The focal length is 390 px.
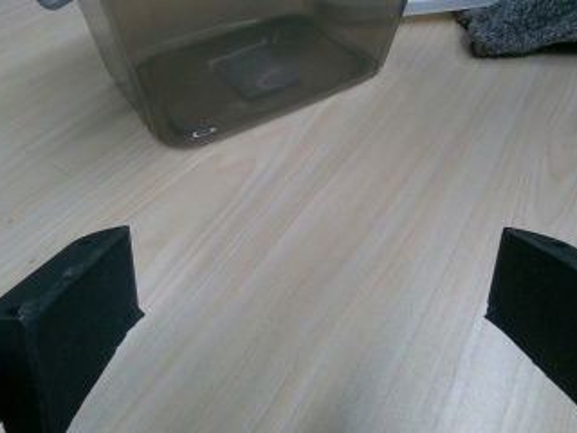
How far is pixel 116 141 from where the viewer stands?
257mm

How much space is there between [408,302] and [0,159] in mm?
261

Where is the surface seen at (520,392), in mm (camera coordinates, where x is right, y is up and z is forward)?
(99, -75, 169)

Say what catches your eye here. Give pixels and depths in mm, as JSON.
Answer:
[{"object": "bin", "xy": [247, 62], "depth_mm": 230}, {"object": "grey cloth", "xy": [559, 22], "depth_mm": 329}]

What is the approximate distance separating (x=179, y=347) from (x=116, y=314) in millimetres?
108

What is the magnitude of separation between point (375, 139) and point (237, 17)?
11.9 cm

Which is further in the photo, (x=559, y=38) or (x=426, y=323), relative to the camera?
(x=559, y=38)

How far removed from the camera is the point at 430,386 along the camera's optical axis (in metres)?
0.169

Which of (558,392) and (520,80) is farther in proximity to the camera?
(520,80)

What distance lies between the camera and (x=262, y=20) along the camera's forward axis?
215 mm

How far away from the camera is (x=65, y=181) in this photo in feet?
0.769

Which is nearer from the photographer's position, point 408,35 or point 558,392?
point 558,392

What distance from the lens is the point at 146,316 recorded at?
0.602 ft

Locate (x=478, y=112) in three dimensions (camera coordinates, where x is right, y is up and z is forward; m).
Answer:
(0.140, 0.076, 0.290)

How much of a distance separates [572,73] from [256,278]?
319 mm

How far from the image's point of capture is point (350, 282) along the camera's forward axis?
19.9 centimetres

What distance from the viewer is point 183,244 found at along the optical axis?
0.688 ft

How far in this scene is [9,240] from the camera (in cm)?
20.6
